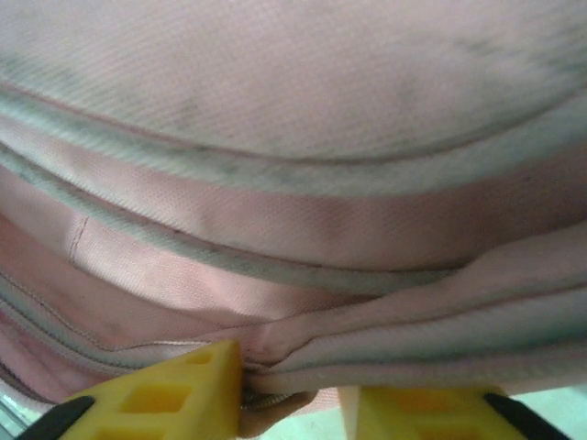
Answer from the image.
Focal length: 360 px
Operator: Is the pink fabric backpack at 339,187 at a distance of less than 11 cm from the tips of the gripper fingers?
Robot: yes
